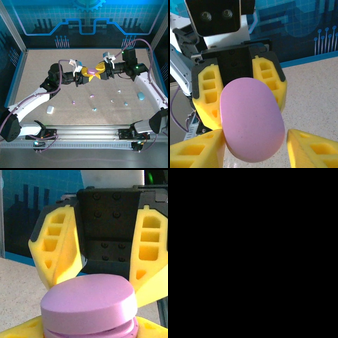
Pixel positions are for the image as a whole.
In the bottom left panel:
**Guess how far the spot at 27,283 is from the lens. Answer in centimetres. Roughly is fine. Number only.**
64

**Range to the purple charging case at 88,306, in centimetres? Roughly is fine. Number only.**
6

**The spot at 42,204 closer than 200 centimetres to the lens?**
Yes

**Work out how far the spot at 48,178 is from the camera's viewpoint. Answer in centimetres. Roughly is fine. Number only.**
66

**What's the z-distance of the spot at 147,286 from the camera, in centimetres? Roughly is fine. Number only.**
9

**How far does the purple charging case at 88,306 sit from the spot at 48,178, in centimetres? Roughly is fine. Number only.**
68

